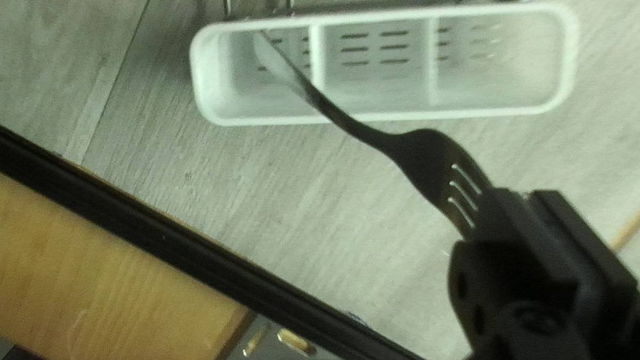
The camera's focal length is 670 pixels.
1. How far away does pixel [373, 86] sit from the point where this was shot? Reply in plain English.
About 30.8 cm.
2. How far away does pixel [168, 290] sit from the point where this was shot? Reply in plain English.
About 45.2 cm.
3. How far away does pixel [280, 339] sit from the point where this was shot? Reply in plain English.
About 45.3 cm.
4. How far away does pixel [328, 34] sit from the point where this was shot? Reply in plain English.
About 38.0 cm.
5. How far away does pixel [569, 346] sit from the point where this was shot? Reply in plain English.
About 11.1 cm.
